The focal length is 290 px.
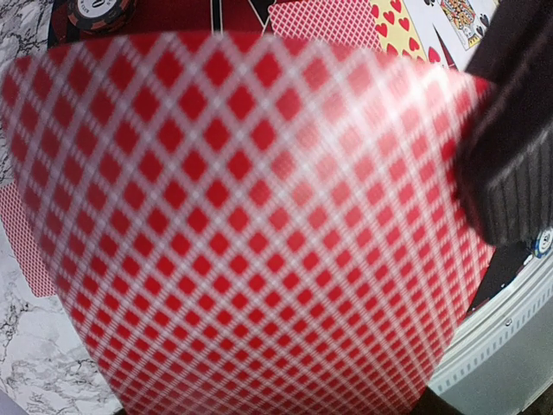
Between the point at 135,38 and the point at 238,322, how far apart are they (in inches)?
1.42

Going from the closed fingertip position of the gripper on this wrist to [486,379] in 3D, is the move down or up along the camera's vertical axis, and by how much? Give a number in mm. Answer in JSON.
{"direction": "down", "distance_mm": 180}

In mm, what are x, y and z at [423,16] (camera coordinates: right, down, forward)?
(94, -129, 147)

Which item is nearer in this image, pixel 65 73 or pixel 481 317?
pixel 65 73

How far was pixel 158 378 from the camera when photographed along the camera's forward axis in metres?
0.04

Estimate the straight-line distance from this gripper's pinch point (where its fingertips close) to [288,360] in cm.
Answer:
6.0

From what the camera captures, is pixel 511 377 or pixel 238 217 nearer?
pixel 238 217

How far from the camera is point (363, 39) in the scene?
0.486ft

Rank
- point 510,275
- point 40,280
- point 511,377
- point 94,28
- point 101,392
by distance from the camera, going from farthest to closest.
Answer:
point 511,377, point 510,275, point 101,392, point 40,280, point 94,28

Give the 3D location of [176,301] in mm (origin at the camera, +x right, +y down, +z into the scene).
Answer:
(-13, 11, 34)

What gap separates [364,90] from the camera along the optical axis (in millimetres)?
28

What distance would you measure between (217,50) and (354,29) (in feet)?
0.53

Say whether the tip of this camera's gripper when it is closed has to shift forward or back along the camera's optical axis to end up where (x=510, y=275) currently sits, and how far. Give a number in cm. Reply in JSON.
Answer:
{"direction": "forward", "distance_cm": 13.5}

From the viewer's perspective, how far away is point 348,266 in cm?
3.6

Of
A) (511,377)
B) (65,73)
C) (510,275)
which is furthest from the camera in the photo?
(511,377)

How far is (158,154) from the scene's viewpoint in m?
0.03

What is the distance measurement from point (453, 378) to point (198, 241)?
377 mm

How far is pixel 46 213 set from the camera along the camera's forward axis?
0.089ft

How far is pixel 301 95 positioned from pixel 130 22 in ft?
0.54

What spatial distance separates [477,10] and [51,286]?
0.38 m

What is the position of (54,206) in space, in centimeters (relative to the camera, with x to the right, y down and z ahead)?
(-2.7, -0.1, 2.7)

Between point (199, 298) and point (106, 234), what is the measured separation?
14 mm

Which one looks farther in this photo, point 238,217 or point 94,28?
point 94,28

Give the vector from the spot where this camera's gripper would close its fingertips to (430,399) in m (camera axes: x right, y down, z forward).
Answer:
(0.035, -0.008, -0.038)

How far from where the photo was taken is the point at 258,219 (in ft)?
0.10

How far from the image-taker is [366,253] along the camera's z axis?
35mm

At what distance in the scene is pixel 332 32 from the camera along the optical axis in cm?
14.5
